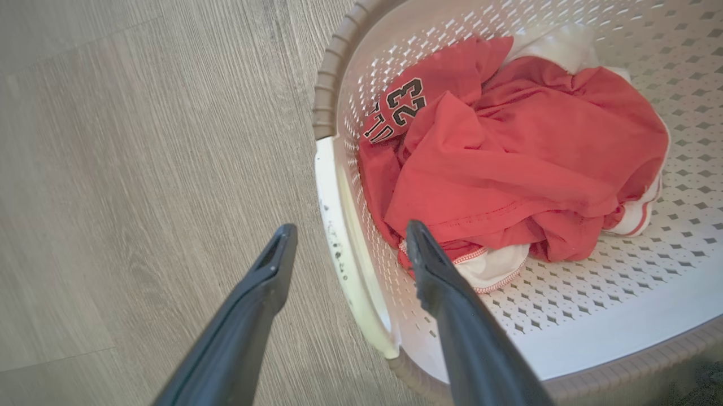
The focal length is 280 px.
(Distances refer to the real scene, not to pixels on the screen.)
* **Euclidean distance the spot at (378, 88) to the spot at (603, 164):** 19.4 centimetres
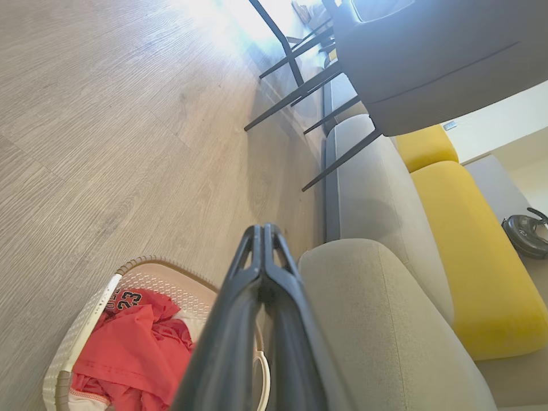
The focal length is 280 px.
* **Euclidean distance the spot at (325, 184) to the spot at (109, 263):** 117.8 centimetres
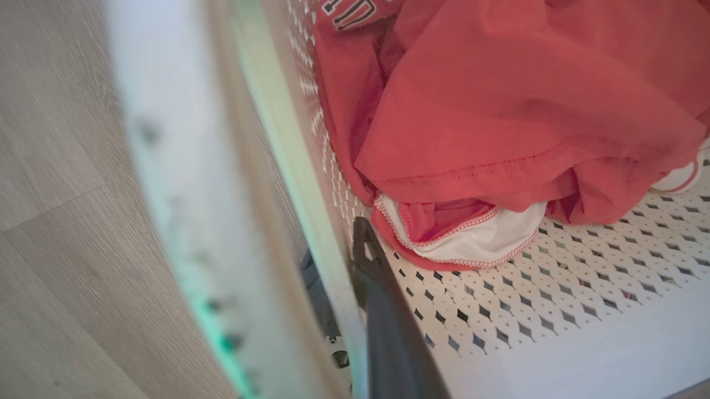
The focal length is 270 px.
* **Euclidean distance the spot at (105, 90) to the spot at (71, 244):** 23.4 centimetres
